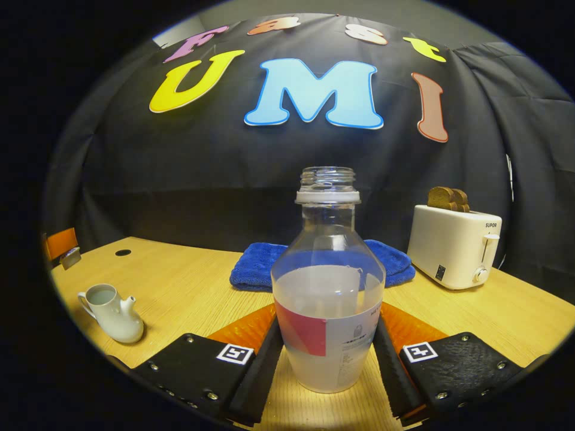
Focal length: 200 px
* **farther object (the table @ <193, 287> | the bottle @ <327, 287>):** the table
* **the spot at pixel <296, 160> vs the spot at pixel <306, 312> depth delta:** 14 inches
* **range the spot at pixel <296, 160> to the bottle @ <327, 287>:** 16 inches
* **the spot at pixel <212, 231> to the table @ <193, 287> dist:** 9 inches
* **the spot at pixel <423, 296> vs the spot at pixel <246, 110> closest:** the spot at pixel <423, 296>
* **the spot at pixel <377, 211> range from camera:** 18 inches
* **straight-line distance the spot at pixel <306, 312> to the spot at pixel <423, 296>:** 12 inches
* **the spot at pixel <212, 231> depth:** 19 inches
